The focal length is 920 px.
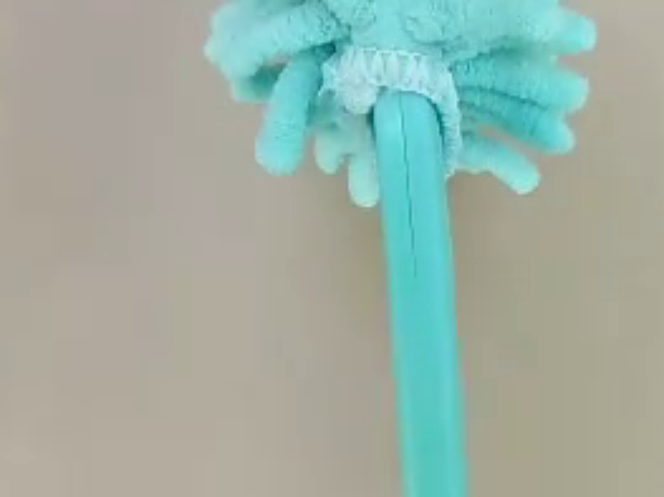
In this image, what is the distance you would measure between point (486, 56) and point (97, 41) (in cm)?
28.7

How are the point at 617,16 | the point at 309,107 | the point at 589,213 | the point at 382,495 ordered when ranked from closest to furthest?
the point at 309,107 < the point at 617,16 < the point at 589,213 < the point at 382,495

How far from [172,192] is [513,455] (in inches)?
8.26

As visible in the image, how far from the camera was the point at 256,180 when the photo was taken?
406 mm

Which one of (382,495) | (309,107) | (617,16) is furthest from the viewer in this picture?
(382,495)

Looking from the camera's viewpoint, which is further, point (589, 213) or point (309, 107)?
point (589, 213)

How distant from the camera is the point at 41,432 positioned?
447 mm

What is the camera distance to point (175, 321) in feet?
1.400

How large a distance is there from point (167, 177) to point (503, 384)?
18.5 centimetres

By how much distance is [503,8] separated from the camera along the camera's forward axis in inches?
5.12

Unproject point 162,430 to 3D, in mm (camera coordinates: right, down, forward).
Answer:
(-84, 89, 444)

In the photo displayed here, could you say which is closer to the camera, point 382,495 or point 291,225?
point 291,225

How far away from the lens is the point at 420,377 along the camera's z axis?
125mm

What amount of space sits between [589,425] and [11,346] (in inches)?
11.40

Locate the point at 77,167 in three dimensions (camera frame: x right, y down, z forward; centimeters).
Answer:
(-11.5, -3.8, 40.6)

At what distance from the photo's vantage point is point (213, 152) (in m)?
0.402

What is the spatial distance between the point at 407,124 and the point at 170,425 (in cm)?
34.6

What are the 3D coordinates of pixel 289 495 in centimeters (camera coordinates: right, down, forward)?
(-2.2, 12.5, 45.3)

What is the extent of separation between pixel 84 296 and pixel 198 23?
138mm

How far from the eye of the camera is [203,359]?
1.417 feet

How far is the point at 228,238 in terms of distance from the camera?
414 mm

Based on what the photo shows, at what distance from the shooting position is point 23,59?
39.2 cm

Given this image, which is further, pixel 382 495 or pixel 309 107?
pixel 382 495
